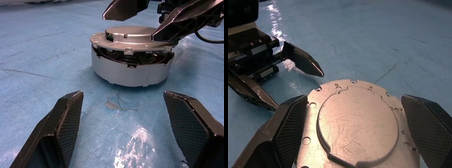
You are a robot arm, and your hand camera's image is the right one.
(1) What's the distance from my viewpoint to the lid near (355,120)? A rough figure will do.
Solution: 9 cm.
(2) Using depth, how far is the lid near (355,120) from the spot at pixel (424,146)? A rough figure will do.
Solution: 4 cm.
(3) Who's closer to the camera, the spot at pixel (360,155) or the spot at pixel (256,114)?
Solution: The spot at pixel (360,155).
